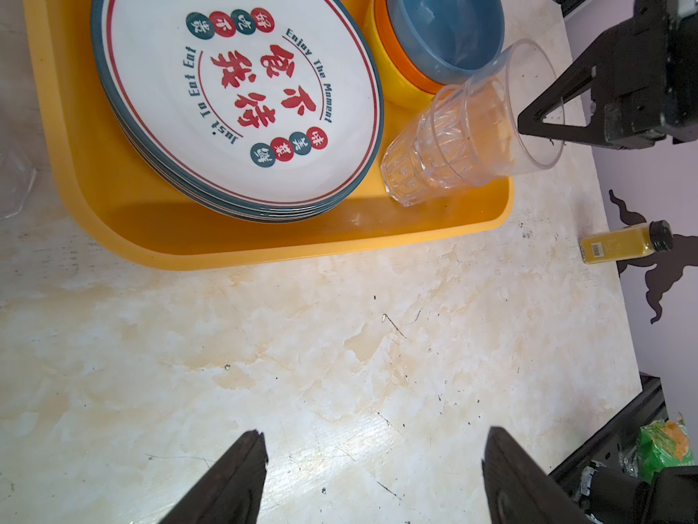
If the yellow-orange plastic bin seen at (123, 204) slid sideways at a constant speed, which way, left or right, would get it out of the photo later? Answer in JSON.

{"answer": "right"}

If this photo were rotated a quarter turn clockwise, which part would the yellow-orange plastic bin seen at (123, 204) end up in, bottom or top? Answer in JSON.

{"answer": "top"}

